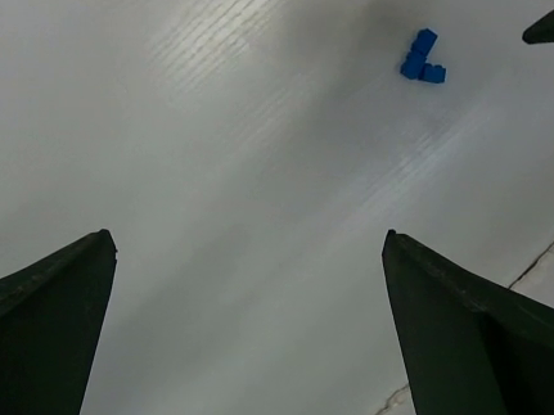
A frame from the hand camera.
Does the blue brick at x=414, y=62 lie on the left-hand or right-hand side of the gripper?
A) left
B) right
B
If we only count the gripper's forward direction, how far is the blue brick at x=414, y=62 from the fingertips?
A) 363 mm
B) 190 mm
B
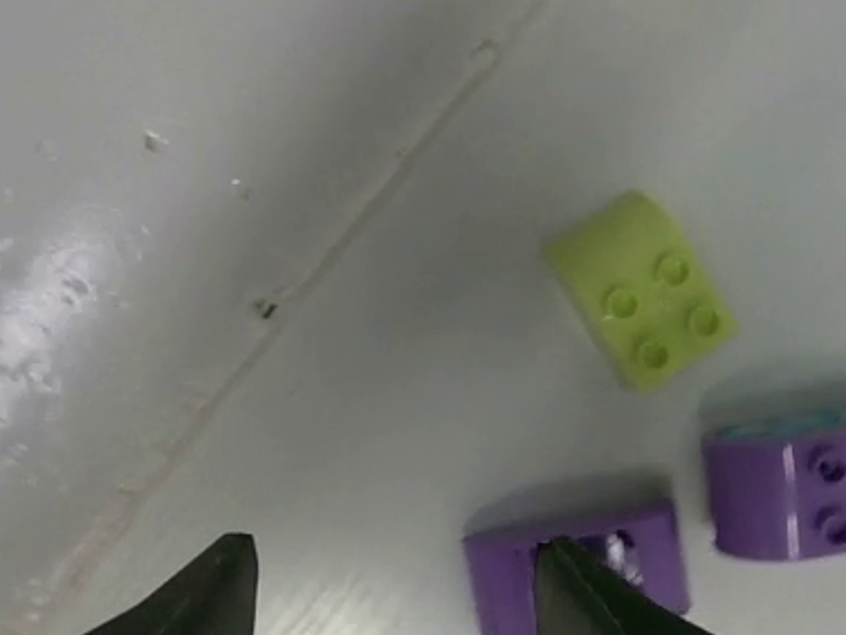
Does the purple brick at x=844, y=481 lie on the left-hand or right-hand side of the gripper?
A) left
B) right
B
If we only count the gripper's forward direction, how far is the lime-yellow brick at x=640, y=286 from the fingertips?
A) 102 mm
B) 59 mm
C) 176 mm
A
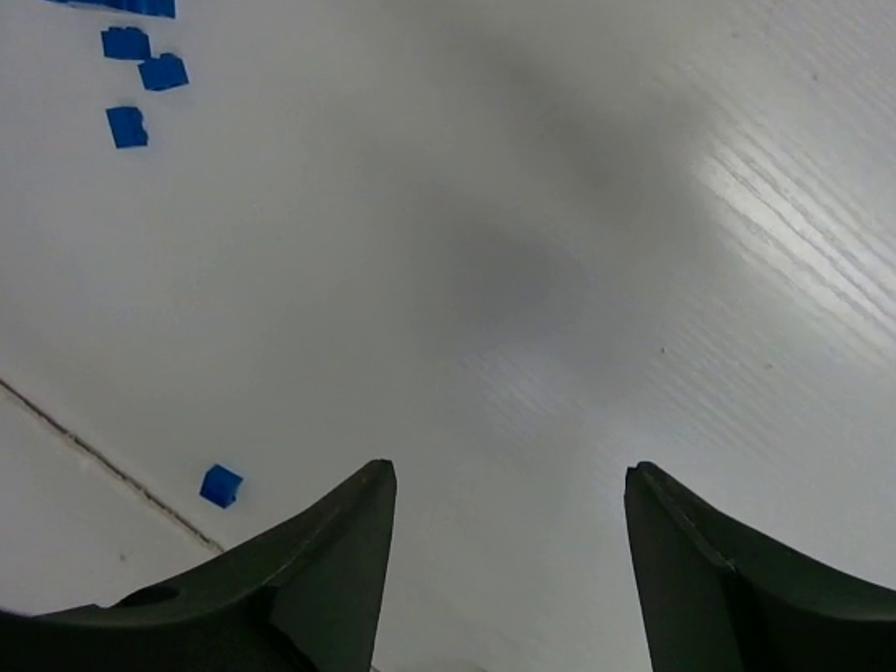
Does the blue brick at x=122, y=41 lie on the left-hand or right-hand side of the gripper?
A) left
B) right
A
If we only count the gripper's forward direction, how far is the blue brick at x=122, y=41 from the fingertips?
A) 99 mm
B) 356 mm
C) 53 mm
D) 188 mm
D
